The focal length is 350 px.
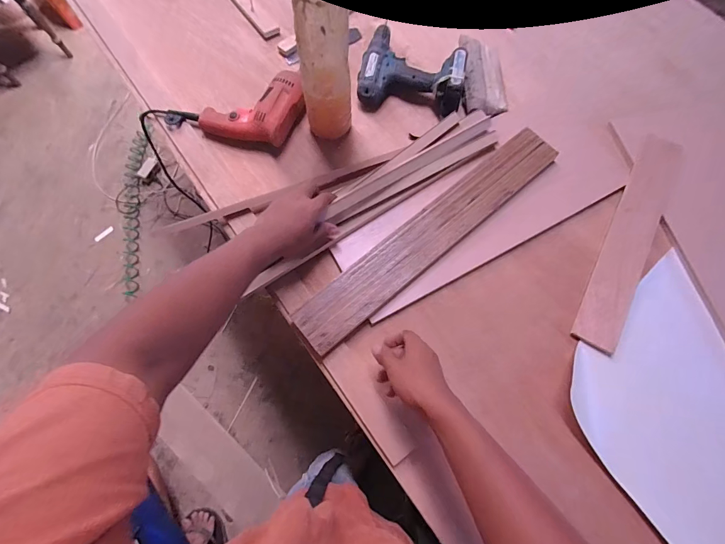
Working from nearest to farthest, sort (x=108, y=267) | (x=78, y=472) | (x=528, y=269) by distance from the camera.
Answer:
(x=78, y=472), (x=528, y=269), (x=108, y=267)

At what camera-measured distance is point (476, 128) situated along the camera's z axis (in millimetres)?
685

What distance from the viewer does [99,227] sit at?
1602 mm

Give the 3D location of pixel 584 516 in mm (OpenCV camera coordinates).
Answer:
(312, 344, 492)

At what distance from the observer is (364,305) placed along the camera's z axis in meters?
0.553

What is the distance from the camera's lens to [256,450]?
1.299 meters

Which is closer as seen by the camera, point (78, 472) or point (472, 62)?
point (78, 472)

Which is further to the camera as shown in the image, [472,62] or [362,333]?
[472,62]

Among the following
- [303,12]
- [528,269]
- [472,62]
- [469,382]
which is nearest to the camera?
[303,12]

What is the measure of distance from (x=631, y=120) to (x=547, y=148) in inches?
9.84

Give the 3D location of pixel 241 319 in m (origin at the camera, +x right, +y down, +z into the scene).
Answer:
(-0.484, 0.191, 1.406)

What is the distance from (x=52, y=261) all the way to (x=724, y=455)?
2315 millimetres

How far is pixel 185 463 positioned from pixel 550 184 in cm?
145.1

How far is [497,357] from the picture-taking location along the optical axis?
21.95 inches

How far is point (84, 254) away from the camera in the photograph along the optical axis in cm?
155.6

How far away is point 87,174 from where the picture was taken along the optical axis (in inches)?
67.06

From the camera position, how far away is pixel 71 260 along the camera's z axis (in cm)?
156.2

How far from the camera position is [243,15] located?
814mm

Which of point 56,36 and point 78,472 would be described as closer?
point 78,472

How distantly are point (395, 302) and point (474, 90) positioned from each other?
0.464m

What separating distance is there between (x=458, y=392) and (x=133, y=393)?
0.444 m

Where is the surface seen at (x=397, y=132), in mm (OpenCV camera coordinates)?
(71, -285, 715)

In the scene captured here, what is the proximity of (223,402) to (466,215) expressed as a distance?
1.184 metres
